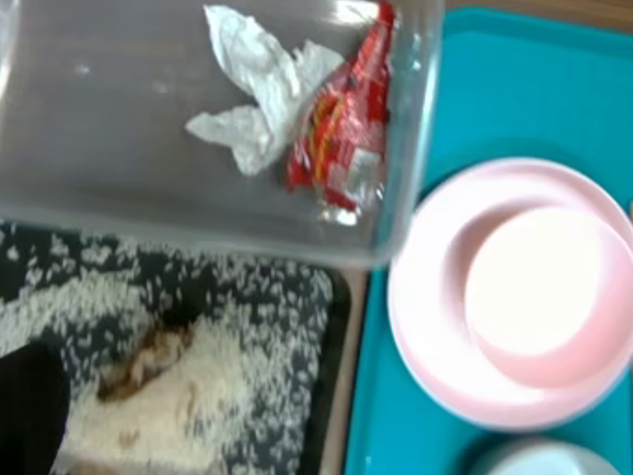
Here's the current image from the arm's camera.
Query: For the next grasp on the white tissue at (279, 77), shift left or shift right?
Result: Left.
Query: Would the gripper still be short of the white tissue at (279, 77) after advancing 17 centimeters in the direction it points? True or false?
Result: True.
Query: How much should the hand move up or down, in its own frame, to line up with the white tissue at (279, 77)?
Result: 5.2 centimeters down.
